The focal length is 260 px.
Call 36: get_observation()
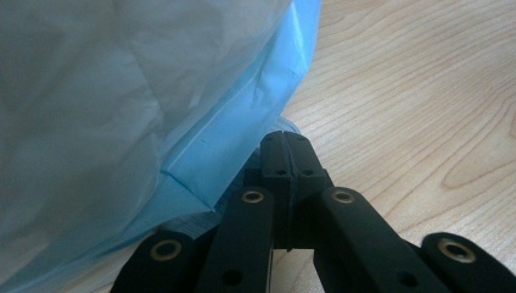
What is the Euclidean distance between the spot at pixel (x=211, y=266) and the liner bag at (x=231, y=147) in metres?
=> About 0.059 m
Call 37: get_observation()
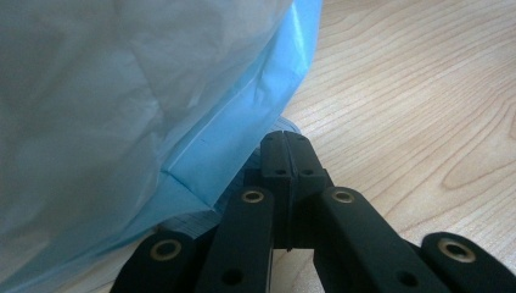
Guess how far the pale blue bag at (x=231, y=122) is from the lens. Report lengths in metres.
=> About 0.112 m
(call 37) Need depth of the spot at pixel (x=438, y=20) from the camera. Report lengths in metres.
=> About 0.200 m
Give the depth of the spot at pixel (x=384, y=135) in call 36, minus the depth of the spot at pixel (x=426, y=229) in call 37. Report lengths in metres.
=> 0.026 m
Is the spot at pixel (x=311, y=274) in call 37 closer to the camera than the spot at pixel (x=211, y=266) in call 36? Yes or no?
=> No
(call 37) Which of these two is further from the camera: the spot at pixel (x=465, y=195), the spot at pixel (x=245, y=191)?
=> The spot at pixel (x=465, y=195)
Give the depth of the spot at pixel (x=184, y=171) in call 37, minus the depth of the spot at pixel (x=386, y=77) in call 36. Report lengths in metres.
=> -0.062 m
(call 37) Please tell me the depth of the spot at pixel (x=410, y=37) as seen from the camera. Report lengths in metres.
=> About 0.188 m
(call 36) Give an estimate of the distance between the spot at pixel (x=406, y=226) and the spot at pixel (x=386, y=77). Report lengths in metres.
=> About 0.094 m
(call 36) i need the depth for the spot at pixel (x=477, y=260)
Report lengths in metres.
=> About 0.052 m
